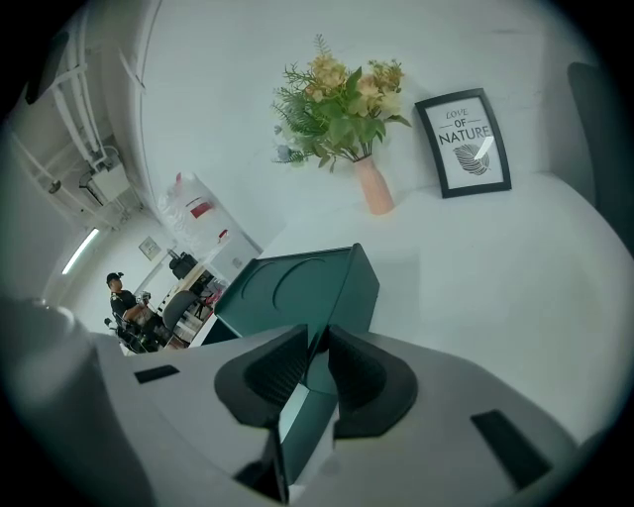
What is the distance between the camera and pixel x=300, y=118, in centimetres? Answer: Close to 18.7 cm.
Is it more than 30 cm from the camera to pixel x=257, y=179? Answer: Yes.
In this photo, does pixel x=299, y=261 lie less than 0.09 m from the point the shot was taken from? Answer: No.
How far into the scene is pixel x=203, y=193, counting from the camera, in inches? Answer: Around 29.8 in.
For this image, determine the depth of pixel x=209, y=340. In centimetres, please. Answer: It's roughly 21.5 cm from the lens.
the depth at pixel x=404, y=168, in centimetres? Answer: 30.7 cm or so.
